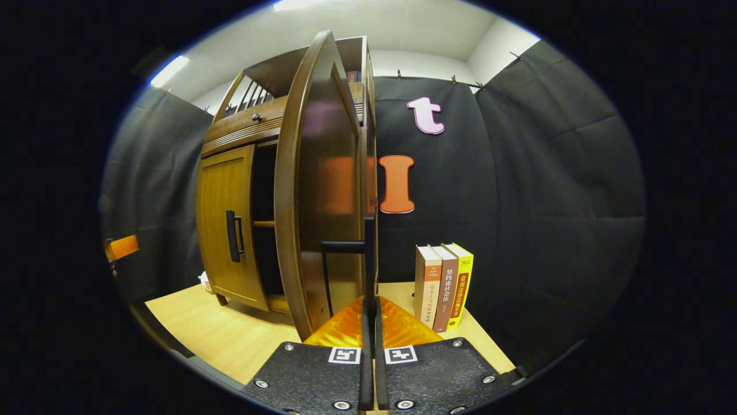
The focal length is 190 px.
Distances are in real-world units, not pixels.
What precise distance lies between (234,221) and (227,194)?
0.373 feet

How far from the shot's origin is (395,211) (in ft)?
2.921

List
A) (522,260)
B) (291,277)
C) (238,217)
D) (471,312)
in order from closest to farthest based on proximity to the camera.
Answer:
(291,277) → (238,217) → (522,260) → (471,312)

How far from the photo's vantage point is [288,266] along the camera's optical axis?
102mm

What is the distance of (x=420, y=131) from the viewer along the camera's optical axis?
2.948ft

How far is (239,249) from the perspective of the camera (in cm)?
39.6

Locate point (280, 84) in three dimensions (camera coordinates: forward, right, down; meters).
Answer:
(0.691, -0.502, -0.810)

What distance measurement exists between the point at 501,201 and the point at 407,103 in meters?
0.840

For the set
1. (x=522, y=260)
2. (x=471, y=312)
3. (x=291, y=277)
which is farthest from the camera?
(x=471, y=312)

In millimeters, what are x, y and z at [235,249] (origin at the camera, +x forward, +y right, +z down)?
(365, -341, 107)

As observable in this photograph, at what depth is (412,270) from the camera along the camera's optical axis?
0.893 metres

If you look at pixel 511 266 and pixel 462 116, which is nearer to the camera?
pixel 511 266

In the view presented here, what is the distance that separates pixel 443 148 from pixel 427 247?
65.9cm

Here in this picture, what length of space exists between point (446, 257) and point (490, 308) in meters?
0.820

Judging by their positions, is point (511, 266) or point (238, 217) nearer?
point (238, 217)

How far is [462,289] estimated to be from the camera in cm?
39.4

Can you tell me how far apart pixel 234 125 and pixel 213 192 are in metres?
0.246

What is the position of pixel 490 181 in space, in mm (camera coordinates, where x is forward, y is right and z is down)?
(851, 672, -191)

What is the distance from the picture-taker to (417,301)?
49.4 centimetres

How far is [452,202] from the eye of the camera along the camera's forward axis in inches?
34.65

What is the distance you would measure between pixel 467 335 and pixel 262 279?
0.608 metres

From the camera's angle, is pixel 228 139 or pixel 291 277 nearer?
pixel 291 277

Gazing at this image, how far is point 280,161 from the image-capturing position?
9.9 centimetres
